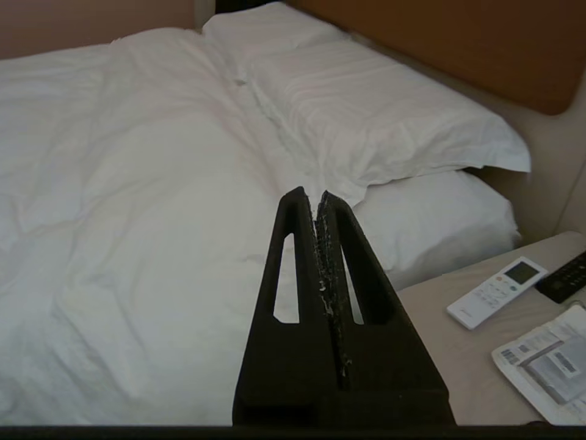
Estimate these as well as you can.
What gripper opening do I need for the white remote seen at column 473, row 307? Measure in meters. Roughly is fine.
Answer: 0.05 m
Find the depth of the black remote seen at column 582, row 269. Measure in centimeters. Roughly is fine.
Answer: 67 cm
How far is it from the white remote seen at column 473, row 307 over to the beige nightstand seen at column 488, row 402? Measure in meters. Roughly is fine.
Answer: 0.15 m
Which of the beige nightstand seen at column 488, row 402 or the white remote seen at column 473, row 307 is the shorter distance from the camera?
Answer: The beige nightstand
